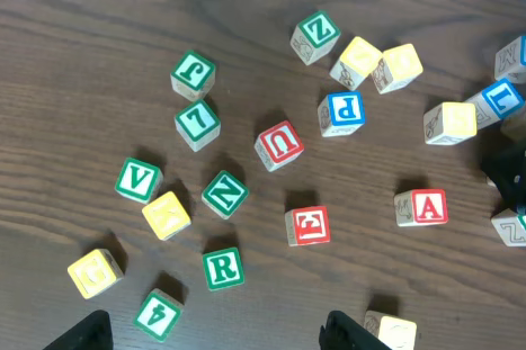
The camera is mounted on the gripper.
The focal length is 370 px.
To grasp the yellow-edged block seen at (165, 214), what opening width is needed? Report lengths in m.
Probably around 0.029 meters.

